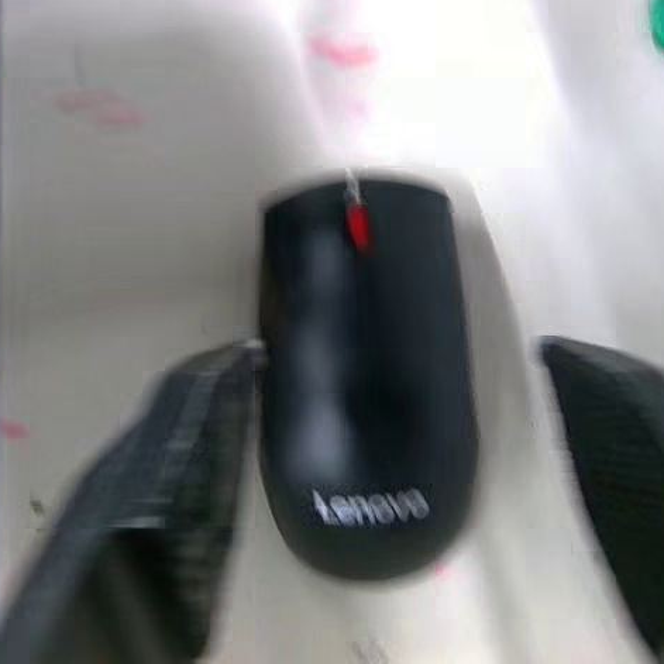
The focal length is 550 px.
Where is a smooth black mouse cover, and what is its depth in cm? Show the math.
Pixel: (367, 454)
Edge pixels: (369, 178), (369, 580)
Size in the image = 580 − 178 = 402 px
True size ≈ 10.6 cm
Depth = focal length × true size ÷ size in the image = 550 × 10.6 ÷ 402 = 14.5 cm
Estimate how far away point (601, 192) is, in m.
0.189
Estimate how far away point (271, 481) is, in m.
0.143
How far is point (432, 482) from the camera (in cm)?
13.5
